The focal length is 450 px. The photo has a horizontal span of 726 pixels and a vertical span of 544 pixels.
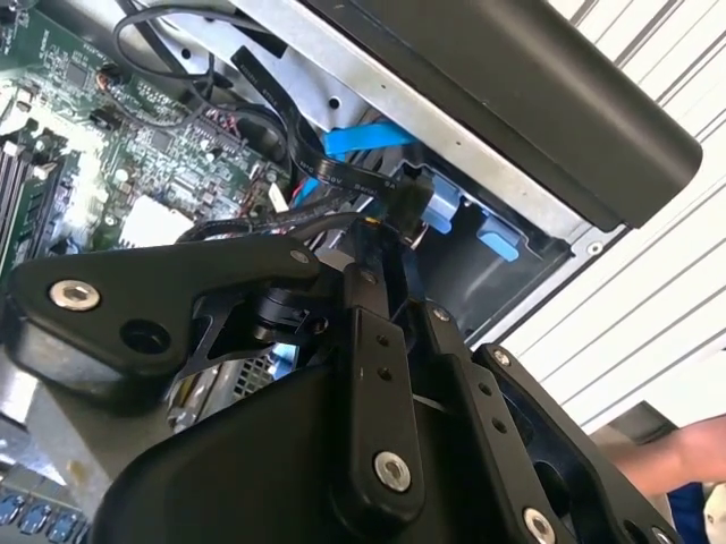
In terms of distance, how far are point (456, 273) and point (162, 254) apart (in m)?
0.166

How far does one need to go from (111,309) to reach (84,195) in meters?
0.300

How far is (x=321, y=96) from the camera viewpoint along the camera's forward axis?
7.82 inches

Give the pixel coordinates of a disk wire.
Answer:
(407, 203)

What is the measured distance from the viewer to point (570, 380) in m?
0.407

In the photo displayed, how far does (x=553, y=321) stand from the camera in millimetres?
373

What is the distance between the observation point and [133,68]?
0.274 m

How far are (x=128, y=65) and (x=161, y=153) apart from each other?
0.181ft

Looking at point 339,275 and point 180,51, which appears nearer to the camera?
point 339,275

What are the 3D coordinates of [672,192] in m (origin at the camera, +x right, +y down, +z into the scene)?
(0.098, -0.025, 0.140)

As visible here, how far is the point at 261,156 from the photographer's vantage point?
0.297 meters

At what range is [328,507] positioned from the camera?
0.066 meters

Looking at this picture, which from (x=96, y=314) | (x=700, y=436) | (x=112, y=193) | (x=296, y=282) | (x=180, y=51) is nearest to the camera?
(x=96, y=314)

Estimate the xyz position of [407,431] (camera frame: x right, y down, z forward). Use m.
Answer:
(0.008, 0.027, 0.076)

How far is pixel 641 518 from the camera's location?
0.272 feet

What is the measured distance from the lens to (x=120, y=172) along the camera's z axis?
30.1 centimetres

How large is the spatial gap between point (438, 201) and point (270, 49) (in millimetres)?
102

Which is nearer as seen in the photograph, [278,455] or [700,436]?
[278,455]
